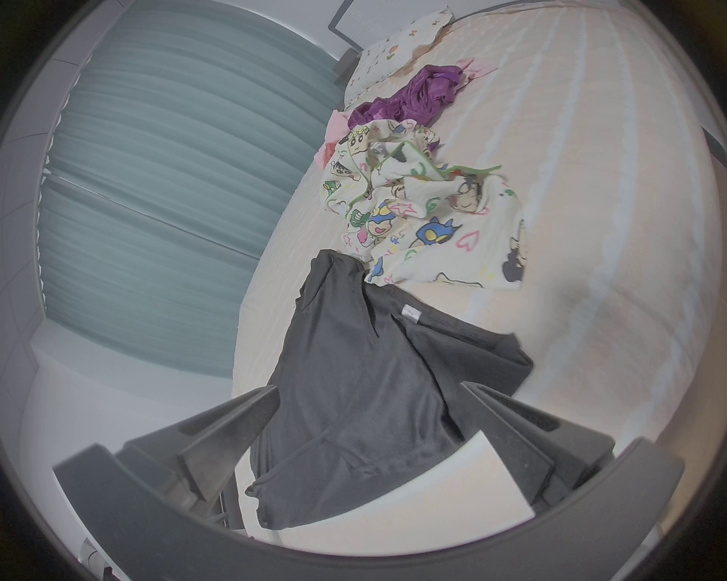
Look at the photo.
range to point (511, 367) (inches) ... 4
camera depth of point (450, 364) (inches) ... 6
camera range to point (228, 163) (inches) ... 42
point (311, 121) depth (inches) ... 46
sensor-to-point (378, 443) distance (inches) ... 6
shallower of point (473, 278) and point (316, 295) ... point (473, 278)
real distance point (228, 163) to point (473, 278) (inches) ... 65
